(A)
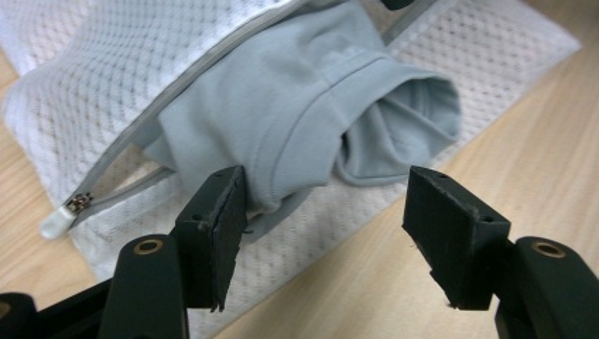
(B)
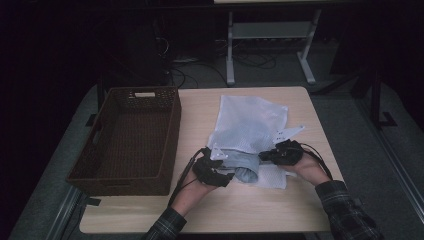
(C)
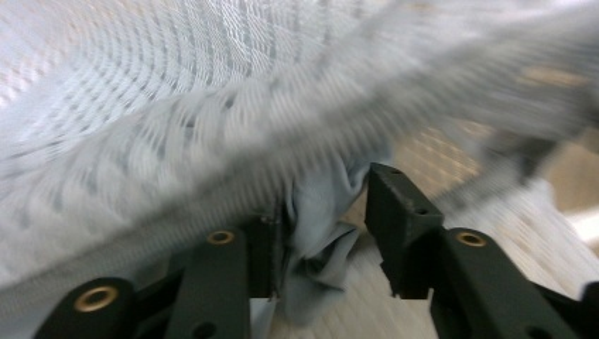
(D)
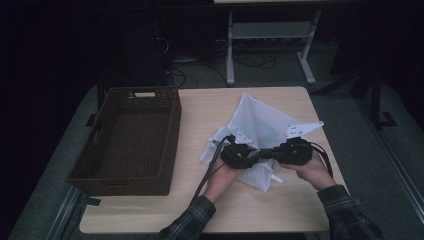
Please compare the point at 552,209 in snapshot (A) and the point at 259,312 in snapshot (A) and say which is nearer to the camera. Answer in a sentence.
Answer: Between the point at 552,209 in snapshot (A) and the point at 259,312 in snapshot (A), the one closer to the camera is the point at 259,312 in snapshot (A).
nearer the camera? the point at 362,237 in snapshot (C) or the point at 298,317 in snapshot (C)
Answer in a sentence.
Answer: Between the point at 362,237 in snapshot (C) and the point at 298,317 in snapshot (C), the one closer to the camera is the point at 298,317 in snapshot (C).
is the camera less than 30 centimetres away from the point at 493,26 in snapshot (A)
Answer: yep
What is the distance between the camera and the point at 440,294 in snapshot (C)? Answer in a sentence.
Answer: The camera is separated from the point at 440,294 in snapshot (C) by 6.9 centimetres.
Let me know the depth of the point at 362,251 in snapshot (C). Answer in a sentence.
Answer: The point at 362,251 in snapshot (C) has a depth from the camera of 13.5 centimetres.
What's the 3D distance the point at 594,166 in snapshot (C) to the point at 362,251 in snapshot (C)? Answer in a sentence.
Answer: The estimated distance from the point at 362,251 in snapshot (C) to the point at 594,166 in snapshot (C) is 18.4 centimetres.
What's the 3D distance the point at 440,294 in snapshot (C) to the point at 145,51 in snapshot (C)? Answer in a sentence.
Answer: The actual distance between the point at 440,294 in snapshot (C) and the point at 145,51 in snapshot (C) is close to 22.1 centimetres.
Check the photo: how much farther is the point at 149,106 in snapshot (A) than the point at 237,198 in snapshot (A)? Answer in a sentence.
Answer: With the point at 237,198 in snapshot (A) set to zero depth, the point at 149,106 in snapshot (A) sits at 2.7 centimetres.
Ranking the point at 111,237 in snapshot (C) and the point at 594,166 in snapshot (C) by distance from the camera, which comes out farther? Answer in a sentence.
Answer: Looking at the point at 111,237 in snapshot (C) and the point at 594,166 in snapshot (C), the one further back is the point at 594,166 in snapshot (C).
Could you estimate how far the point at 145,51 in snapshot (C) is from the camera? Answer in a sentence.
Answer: By my estimate, the point at 145,51 in snapshot (C) is 20.5 centimetres from the camera.
